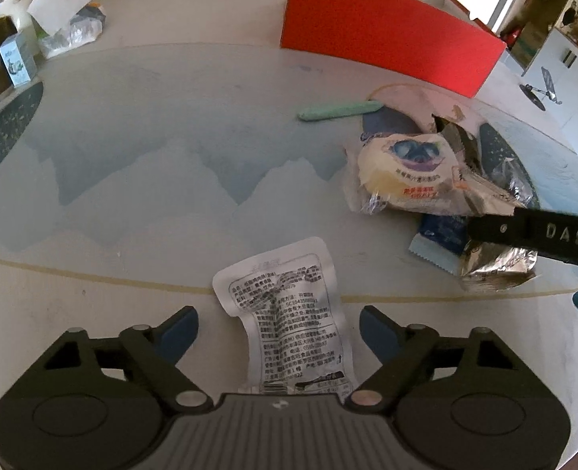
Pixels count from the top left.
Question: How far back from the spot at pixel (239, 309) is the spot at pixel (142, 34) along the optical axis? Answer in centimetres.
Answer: 13.7

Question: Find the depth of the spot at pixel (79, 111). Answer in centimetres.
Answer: 22.0

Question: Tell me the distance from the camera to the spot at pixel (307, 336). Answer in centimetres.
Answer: 15.2

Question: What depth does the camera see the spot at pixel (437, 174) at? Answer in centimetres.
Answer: 17.3

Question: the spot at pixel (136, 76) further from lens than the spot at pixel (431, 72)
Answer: No.

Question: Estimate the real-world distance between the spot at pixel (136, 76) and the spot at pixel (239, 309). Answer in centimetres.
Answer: 26.1

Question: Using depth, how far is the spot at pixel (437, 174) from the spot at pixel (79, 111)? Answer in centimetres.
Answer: 31.5

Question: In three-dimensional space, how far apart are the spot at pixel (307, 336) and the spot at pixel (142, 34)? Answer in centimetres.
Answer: 41.0

